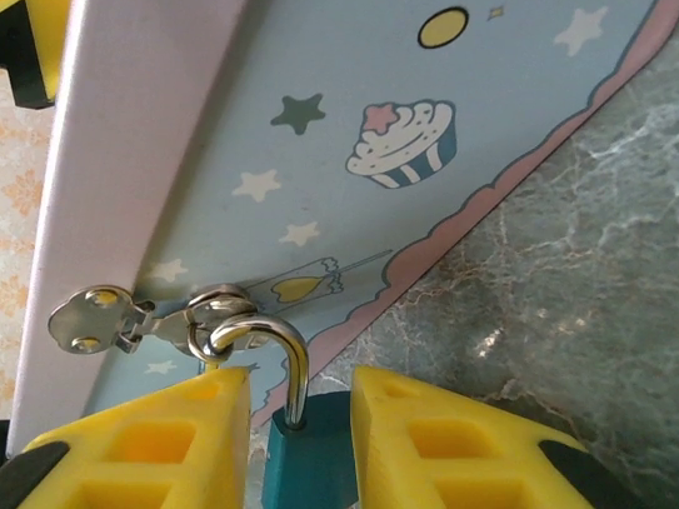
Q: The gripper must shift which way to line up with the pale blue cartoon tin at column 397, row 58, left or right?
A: right
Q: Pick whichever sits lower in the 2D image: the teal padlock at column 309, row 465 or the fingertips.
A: the teal padlock at column 309, row 465
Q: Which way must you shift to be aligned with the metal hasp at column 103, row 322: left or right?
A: left
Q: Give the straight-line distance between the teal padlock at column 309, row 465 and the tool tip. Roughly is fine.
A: 2 centimetres
